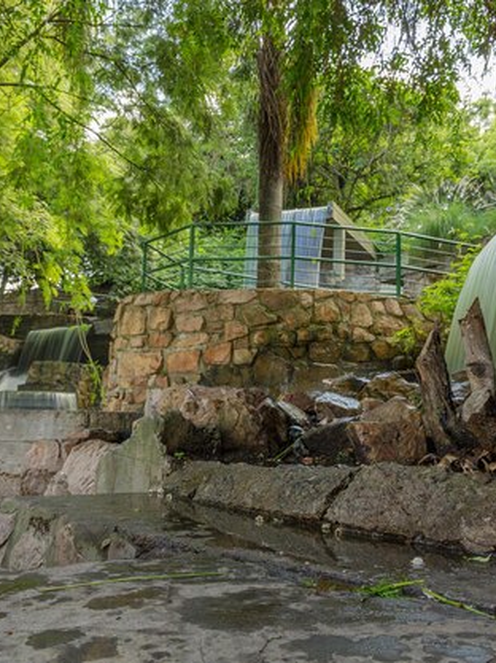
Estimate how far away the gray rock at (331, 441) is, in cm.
385.5
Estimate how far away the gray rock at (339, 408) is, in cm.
500.4
